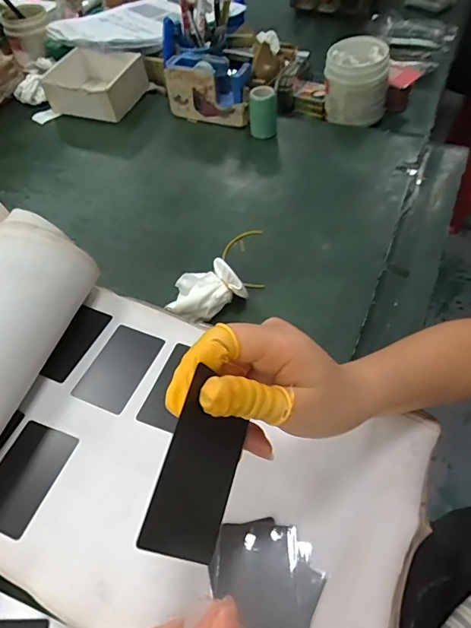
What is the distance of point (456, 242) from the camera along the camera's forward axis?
1493mm

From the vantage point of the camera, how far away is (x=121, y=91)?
71.2cm

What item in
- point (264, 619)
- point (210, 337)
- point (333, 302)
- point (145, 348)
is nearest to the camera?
point (210, 337)

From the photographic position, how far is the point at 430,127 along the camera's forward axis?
0.694m

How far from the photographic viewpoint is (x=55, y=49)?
0.868 metres

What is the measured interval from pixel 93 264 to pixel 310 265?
248 mm

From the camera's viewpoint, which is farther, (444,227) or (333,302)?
(444,227)

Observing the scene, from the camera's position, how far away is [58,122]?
0.764 m

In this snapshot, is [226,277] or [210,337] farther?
[226,277]

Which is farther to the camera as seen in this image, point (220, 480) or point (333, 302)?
point (333, 302)

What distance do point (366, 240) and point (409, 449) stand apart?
0.277m

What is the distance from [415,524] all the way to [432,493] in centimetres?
90.4

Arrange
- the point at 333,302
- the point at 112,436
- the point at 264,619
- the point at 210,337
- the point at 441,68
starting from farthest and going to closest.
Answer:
the point at 441,68
the point at 333,302
the point at 112,436
the point at 264,619
the point at 210,337

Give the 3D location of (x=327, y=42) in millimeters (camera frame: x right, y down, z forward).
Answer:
(200, -592, 992)

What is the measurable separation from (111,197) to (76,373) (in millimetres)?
304

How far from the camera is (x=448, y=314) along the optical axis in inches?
55.38

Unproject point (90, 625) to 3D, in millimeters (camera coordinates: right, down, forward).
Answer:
(-99, 212, 310)

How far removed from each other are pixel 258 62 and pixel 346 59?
0.140 meters

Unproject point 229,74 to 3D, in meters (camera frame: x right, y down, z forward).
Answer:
(-0.010, -0.357, 0.678)

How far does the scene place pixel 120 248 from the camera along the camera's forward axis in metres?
0.579

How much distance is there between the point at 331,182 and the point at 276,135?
5.46 inches

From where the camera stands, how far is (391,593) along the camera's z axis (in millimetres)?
312

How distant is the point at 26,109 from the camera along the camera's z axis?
2.607 feet
